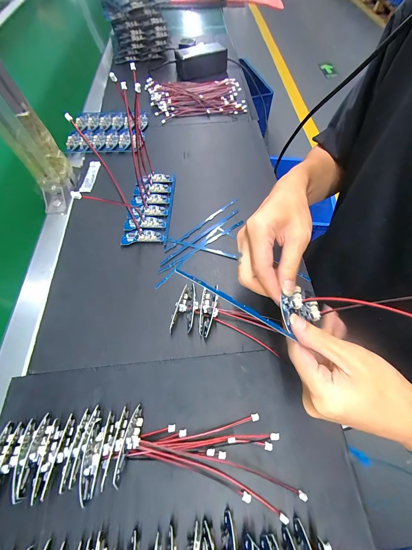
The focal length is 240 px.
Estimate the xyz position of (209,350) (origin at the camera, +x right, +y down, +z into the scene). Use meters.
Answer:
(0.005, 0.090, 0.293)

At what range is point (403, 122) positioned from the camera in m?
0.210

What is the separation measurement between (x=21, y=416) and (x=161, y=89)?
0.645 m

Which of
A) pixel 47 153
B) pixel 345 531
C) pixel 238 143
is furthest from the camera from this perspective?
pixel 238 143

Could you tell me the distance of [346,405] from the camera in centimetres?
17.8

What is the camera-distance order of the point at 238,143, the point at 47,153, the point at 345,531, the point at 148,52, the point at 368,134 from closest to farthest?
the point at 345,531 < the point at 368,134 < the point at 47,153 < the point at 238,143 < the point at 148,52

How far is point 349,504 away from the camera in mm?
223

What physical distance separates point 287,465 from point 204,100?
668 millimetres

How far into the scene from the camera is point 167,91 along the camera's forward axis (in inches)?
20.97

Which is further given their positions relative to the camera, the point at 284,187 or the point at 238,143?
the point at 238,143

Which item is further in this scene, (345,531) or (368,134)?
(368,134)

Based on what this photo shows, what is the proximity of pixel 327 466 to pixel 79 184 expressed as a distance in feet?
1.764

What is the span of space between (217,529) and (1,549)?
189mm

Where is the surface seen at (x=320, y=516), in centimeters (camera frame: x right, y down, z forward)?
(10.5, 21.8, 22.1)

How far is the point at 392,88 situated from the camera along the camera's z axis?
8.29 inches

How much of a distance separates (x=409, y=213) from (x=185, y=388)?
0.300m

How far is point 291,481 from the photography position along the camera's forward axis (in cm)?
23.5

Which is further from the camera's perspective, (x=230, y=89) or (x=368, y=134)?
(x=230, y=89)

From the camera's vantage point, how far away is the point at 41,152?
13.75 inches

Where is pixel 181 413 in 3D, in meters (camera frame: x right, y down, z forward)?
(-0.026, 0.149, 0.264)

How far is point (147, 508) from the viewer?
0.786 ft

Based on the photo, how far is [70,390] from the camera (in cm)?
27.7

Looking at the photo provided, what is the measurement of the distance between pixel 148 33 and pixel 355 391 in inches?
33.98
